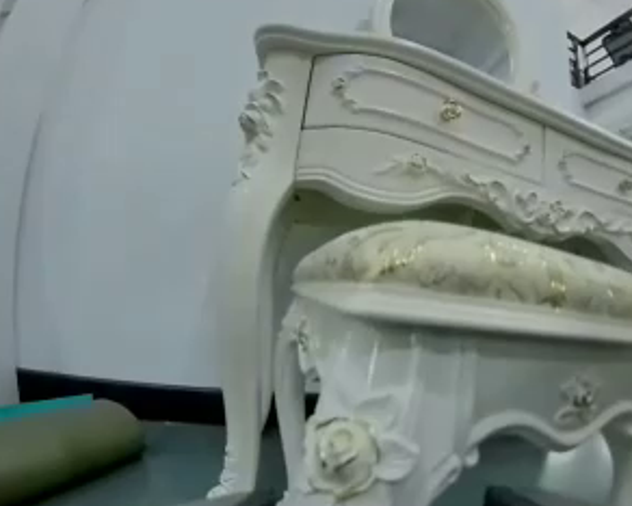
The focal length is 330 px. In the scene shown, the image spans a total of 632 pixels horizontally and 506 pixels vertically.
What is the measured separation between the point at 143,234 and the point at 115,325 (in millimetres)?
247

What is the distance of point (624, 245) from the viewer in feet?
1.541

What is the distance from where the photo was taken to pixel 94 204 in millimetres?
835

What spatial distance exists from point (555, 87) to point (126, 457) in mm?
1647

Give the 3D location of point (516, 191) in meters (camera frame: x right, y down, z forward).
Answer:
(0.312, -0.112, 0.470)

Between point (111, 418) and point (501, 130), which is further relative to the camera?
point (111, 418)

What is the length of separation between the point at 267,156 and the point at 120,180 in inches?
24.02

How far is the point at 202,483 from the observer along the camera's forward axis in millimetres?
501

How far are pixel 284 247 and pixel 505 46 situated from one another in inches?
40.39

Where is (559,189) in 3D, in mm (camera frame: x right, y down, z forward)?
(414, -133, 486)

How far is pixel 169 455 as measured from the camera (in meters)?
0.603

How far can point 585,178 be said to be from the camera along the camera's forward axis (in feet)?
1.608

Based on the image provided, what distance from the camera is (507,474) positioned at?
54.2 centimetres

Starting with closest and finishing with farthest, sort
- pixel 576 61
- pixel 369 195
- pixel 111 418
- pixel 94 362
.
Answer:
pixel 369 195 < pixel 111 418 < pixel 94 362 < pixel 576 61

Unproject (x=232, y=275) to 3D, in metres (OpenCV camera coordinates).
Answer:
(-0.104, 0.026, 0.412)

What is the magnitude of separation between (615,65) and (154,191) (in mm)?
4216

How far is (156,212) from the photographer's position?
85.0cm

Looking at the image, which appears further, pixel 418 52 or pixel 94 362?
pixel 94 362

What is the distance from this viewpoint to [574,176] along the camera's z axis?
0.490 m

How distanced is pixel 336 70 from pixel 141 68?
0.714 metres

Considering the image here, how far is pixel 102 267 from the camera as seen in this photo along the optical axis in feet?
2.705

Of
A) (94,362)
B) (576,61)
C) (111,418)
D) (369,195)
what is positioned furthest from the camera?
(576,61)

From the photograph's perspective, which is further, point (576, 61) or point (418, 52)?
point (576, 61)
